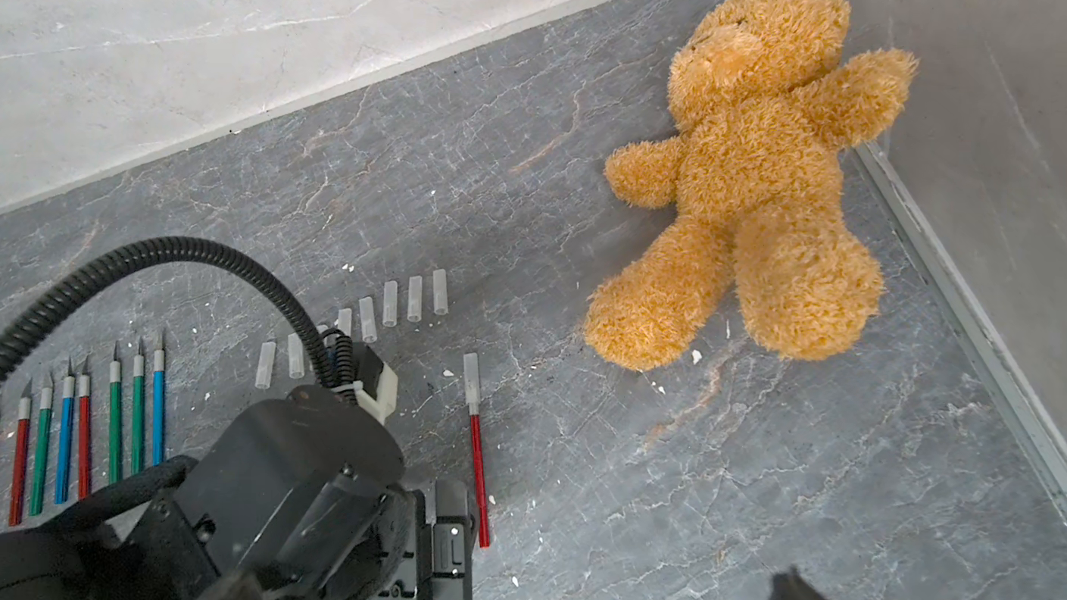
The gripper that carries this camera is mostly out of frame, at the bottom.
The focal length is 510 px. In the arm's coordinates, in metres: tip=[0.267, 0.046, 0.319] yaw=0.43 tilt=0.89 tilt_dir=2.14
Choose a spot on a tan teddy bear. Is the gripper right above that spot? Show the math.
Tan teddy bear: at (766, 103)
Spot straight below the gripper: (592, 557)
Error right in the picture ≈ 0.147 m
Error up in the picture ≈ 0.291 m
Picture right, in the arm's axes = (cos(yaw), sin(yaw)) = (cos(0.43), sin(0.43)) = (0.909, 0.417)
Picture up, in the arm's axes = (-sin(yaw), cos(yaw)) = (-0.417, 0.909)
Move = error right × picture right + error up × picture up = 0.147 × (0.909, 0.417) + 0.291 × (-0.417, 0.909) = (0.012, 0.326) m
Goal = tip + move = (0.267, 0.046) + (0.012, 0.326) = (0.279, 0.372) m
Distance to move = √(0.012² + 0.326²) = 0.326 m
Lined up (within 0.02 m)? 0.326 ≥ 0.02, so no
